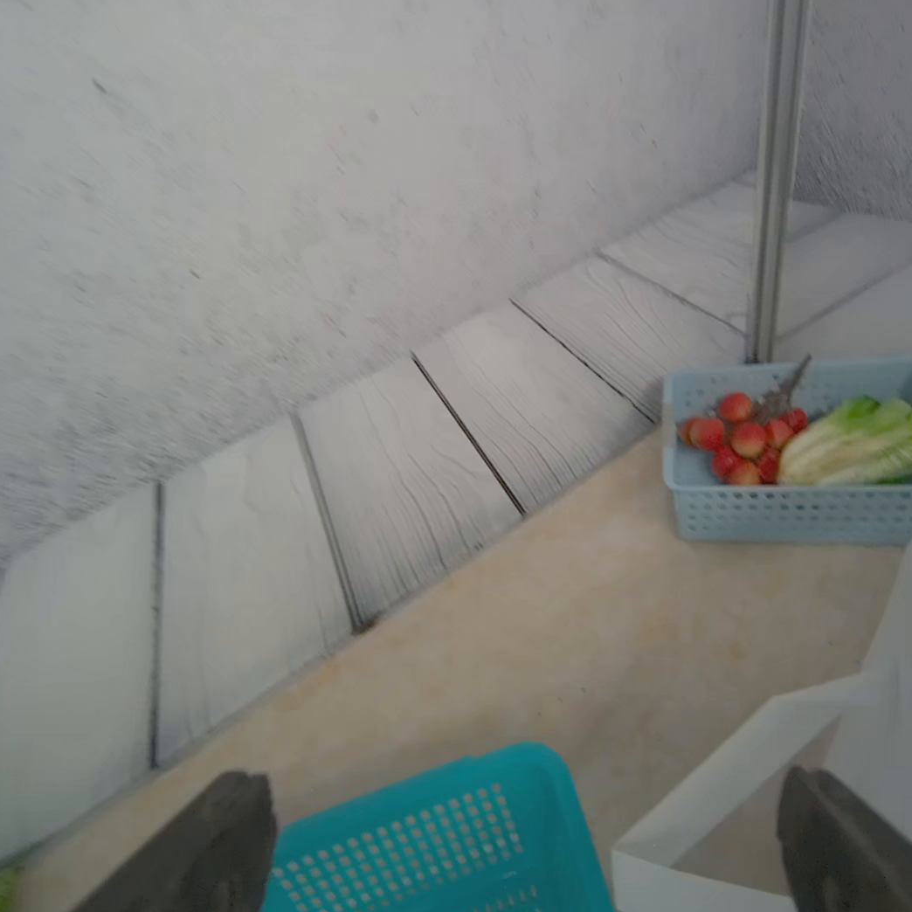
the teal basket at [459, 858] distance to camera (metres):
0.421
TCP lateral offset to the teal basket at [459, 858] (metres; use signs: + is right):
-0.030
wrist image vertical delta from the gripper's centerline to the teal basket at [459, 858] (metres; positive means down):
0.348
